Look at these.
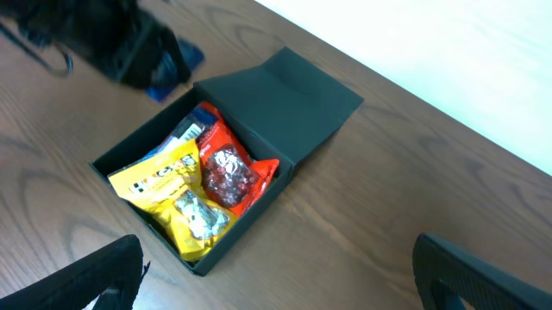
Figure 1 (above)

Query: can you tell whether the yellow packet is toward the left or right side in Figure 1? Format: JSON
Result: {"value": "left"}
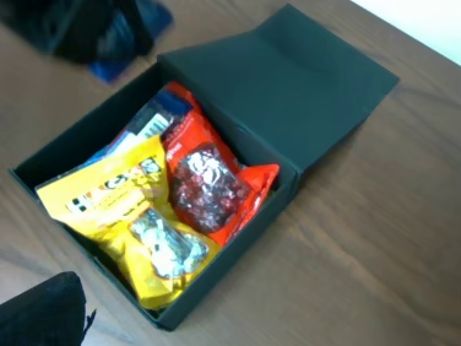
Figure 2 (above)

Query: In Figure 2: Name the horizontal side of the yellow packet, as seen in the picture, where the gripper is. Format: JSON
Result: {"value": "right"}
